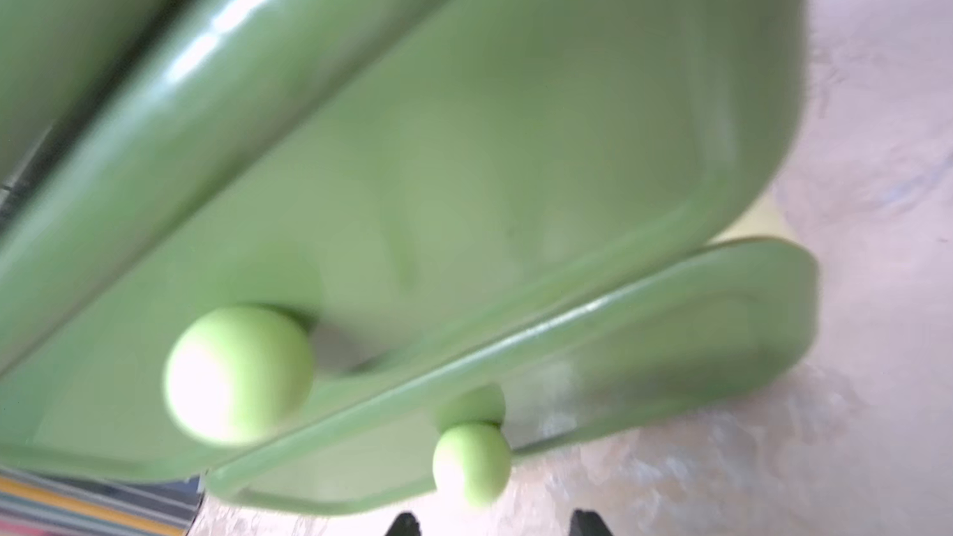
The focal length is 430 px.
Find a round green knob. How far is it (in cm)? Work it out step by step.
Position in the image: (470, 450)
Opposite edges: (433, 465), (510, 465)
Size in pixels = 510 − 433 = 77 px
Physical size ≈ 2.4 cm
Depth = focal length × physical size / size in pixels = 430 × 2.4 / 77 = 13.4 cm
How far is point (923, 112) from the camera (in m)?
0.147
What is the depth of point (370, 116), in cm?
4.8
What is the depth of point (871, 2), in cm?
17.5
